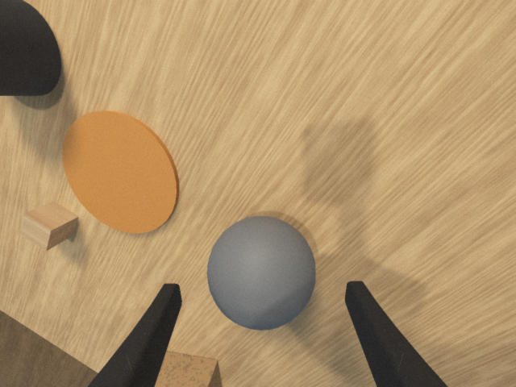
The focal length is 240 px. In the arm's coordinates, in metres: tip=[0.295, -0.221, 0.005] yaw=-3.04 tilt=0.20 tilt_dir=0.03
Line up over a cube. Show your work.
Cube: pixel (49, 225)
Where the gripper would land: (278, 230)
Error right in the image ≈ -0.171 m
Error up in the image ≈ -0.003 m
Image right, in the arm's axes = (cos(yaw), sin(yaw)) = (cos(-3.04), sin(-3.04)) = (-0.995, -0.101)
Image up, in the arm's axes = (-sin(yaw), cos(yaw)) = (0.101, -0.995)
Move = error right × image right + error up × image up = -0.171 × (-0.995, -0.101) + (-0.003) × (0.101, -0.995) = (0.170, 0.020) m
Target = tip + move = (0.295, -0.221) + (0.170, 0.020) = (0.465, -0.201) m
Length of the move = √(0.170² + 0.020²) = 0.171 m
Already lined up (within 0.02 m)? 0.171 ≥ 0.02, so no
